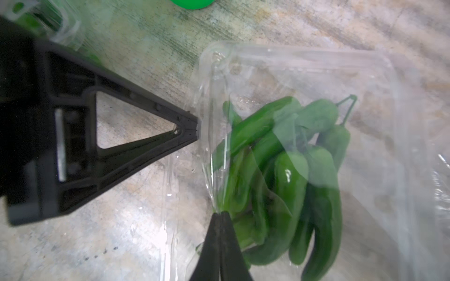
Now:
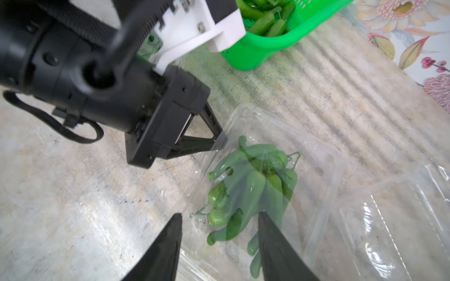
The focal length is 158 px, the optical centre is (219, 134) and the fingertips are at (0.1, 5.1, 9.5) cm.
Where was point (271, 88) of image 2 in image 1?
[253, 20]
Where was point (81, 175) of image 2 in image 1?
[15, 243]
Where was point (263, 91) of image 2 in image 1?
[241, 30]
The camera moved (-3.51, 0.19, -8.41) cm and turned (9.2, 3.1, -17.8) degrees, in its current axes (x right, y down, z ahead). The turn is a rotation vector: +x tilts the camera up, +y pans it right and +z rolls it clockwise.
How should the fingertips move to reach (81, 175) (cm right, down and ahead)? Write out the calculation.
Match in image 1: (15, 243)
Lens distortion: small
With the camera's turn undone = (15, 243) rotated by (-9.2, -3.1, 17.8) degrees = (-67, 209)
Parallax in x = -67 − 81 = -148 px
Pixels from centre = -67 − 219 = -286 px
Depth = (focal length × move right − pixels from centre × move ahead) ÷ parallax = (158 × (-3.51) − (-286) × (-8.41)) ÷ (-148) = (-554.58 − 2405.26) ÷ (-148) = -2959.84 ÷ (-148) = 20.0 cm
Right of the camera ≈ -17.6 cm
Down from the camera ≈ 4.8 cm
Offset = (right, down, depth) − fingertips = (-17.6, 4.8, 20.0) − (0.1, 5.1, 9.5) = (-17.7, -0.3, 10.5) cm
Between the fingers? no
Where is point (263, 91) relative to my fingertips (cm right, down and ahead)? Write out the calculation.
Match in image 1: (241, 30)
Lens distortion: small
With the camera's turn undone = (241, 30) rotated by (-9.2, -3.1, 17.8) degrees = (255, 73)
Parallax in y = 73 − 91 = -18 px
Pixels from centre = 73 − 134 = -61 px
Depth = (focal length × move down − pixels from centre × move ahead) ÷ parallax = (158 × 0.19 − (-61) × (-8.41)) ÷ (-18) = (30.02 − 513.01) ÷ (-18) = -482.99 ÷ (-18) = 26.8 cm
Right of the camera ≈ 7.4 cm
Down from the camera ≈ -6.8 cm
Offset = (right, down, depth) − fingertips = (7.4, -6.8, 26.8) − (0.1, 5.1, 9.5) = (7.3, -11.9, 17.3) cm
Between the fingers? no
